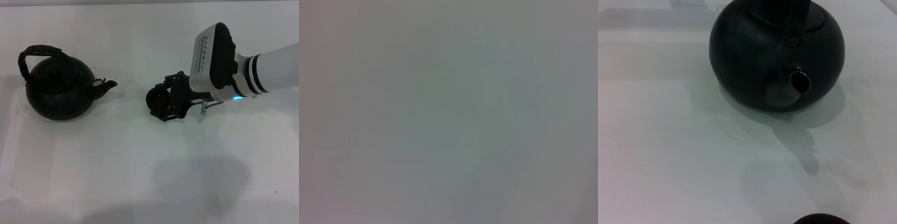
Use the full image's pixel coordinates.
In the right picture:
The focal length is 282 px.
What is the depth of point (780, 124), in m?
0.281
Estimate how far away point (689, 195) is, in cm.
21.6
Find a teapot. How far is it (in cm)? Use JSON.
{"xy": [778, 51], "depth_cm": 22.9}
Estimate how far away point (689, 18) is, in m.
0.402
